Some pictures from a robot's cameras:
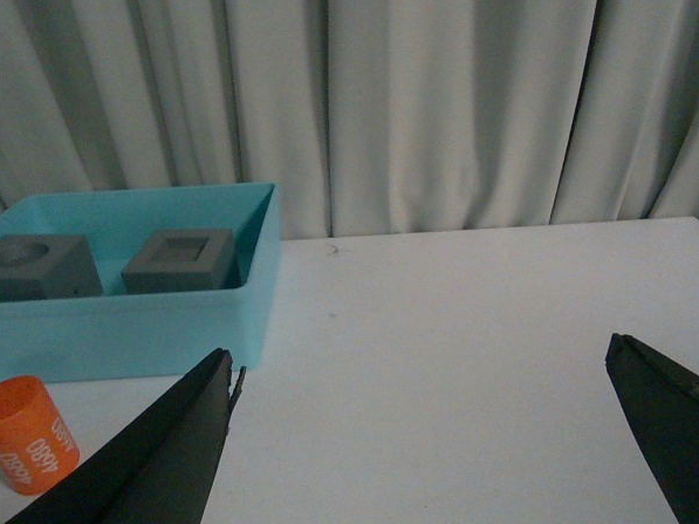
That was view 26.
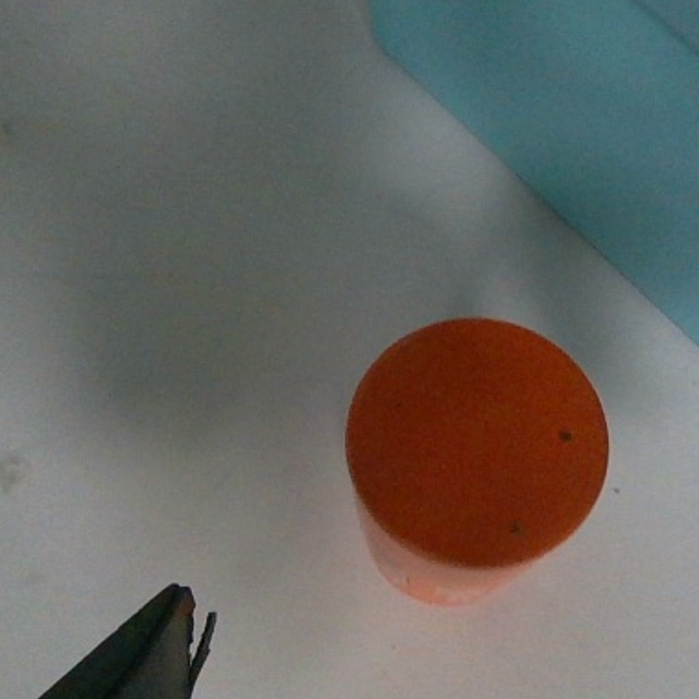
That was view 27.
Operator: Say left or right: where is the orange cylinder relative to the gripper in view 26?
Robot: left
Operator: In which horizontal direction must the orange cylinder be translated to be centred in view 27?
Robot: left
